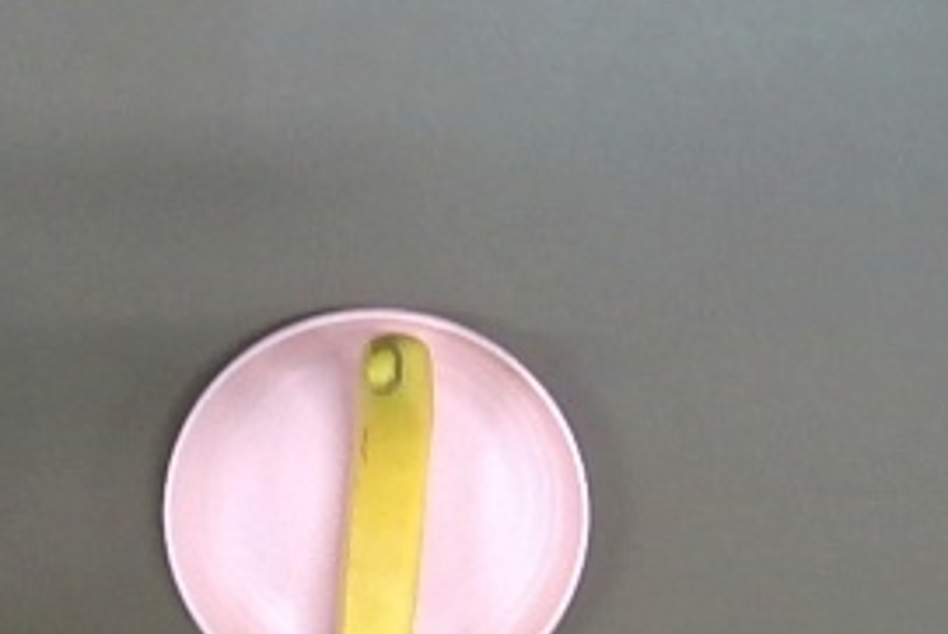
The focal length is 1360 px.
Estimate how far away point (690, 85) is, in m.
0.624
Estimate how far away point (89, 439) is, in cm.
64.7
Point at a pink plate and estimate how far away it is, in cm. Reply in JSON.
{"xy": [260, 460], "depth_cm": 63.8}
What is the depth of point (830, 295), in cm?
63.7
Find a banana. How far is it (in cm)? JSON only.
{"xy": [400, 373], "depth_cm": 61.7}
